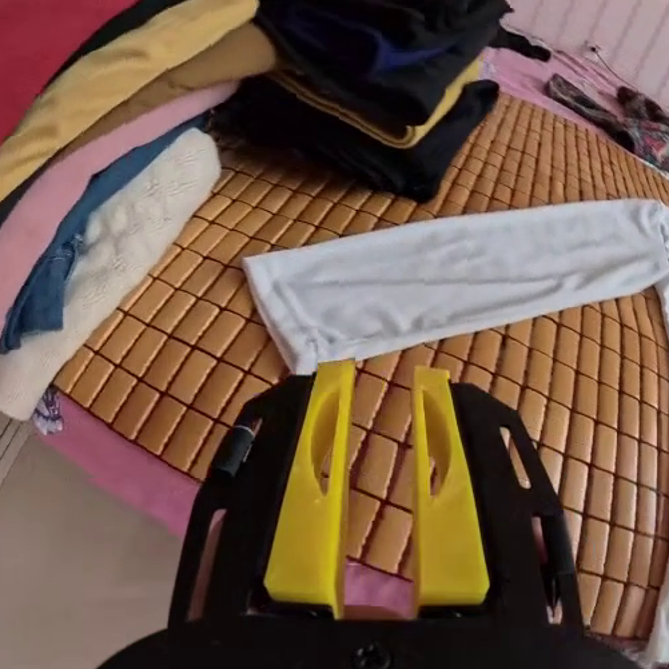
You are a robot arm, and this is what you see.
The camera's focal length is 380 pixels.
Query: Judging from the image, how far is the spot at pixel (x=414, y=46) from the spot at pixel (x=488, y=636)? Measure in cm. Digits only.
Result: 39.8
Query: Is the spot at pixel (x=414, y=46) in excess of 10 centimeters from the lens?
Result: yep
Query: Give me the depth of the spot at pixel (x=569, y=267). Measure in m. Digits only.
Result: 0.396
